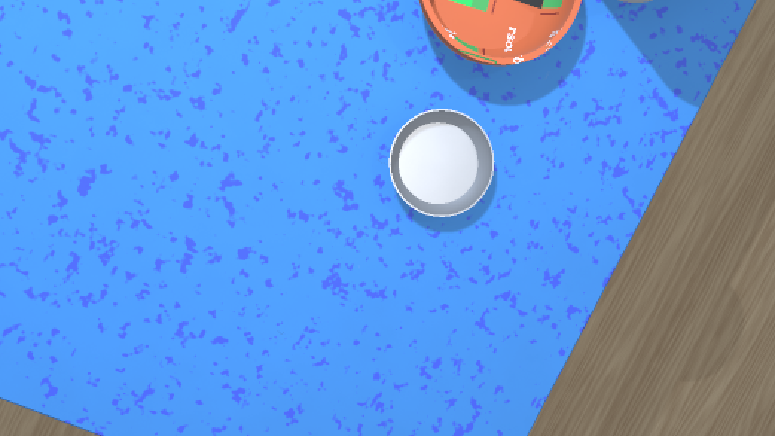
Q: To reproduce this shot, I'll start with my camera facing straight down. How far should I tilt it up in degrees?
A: 8
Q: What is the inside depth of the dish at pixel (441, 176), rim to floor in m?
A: 0.012
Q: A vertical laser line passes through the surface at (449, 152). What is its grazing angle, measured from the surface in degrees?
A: 90
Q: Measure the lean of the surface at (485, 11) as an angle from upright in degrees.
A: 90
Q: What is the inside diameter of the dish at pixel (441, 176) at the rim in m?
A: 0.068
